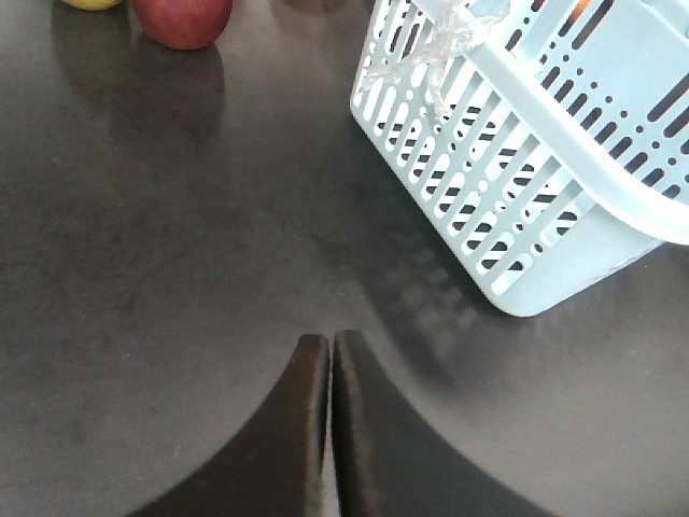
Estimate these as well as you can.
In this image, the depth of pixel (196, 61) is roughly 43.2 cm.
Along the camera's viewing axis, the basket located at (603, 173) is 23.9 cm out.
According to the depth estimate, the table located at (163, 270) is 32.1 cm from the camera.
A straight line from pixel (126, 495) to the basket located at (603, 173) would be 26.2 cm long.
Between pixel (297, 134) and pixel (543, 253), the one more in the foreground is pixel (543, 253).
